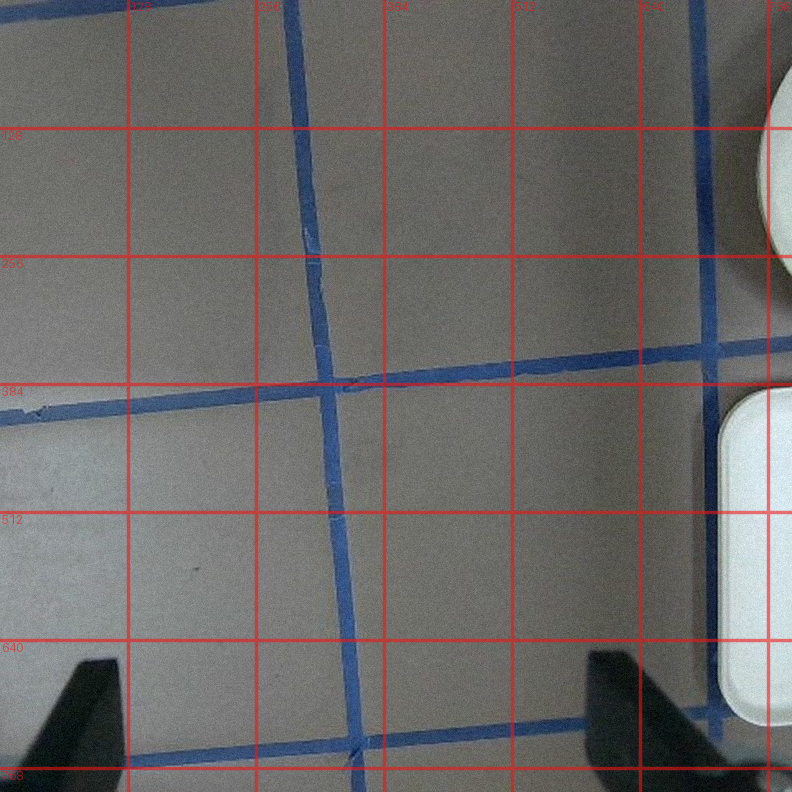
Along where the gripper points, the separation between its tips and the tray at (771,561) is 0.327 m.
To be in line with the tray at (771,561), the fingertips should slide 0.296 m to the right.
